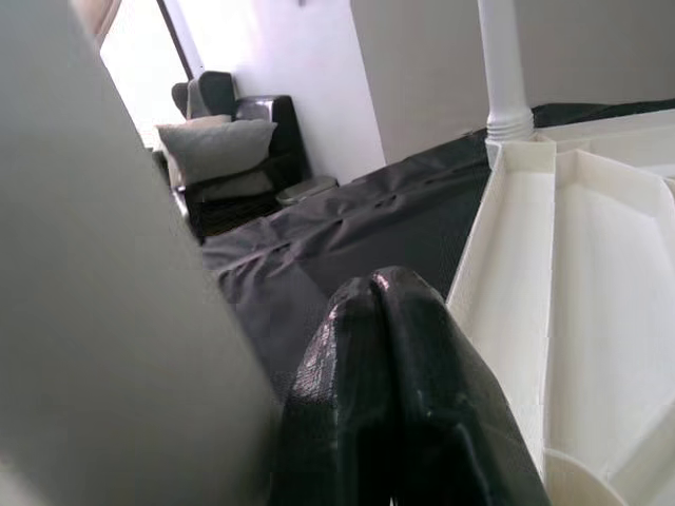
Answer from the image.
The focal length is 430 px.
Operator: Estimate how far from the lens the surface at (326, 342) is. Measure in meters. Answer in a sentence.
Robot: Relative to the camera, the surface at (326, 342) sits at a depth of 0.070 m.
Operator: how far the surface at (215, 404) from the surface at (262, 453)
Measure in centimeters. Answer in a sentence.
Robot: The actual distance between the surface at (215, 404) and the surface at (262, 453) is close to 1.2 cm.
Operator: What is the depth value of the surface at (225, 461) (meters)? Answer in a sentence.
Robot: From the viewpoint of this photo, the surface at (225, 461) is 0.063 m away.
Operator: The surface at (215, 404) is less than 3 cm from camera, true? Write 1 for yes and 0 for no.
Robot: 0
